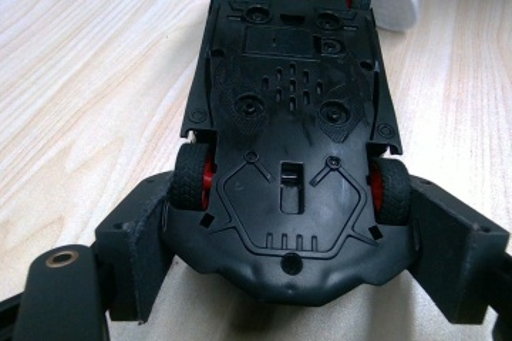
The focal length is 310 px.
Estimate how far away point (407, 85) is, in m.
0.141
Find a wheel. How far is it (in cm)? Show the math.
Location: (192, 178)
Opposite edges: (185, 209), (199, 144)
Span in pixels = sqrt((199 - 185)**2 + (209 - 144)**2) = 66 px
Actual span ~ 1.8 cm
Distance = focal length * actual span / span in pixels = 310 * 1.8 / 66 = 8.5 cm
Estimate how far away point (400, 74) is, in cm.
14.5
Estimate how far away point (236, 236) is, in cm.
7.2
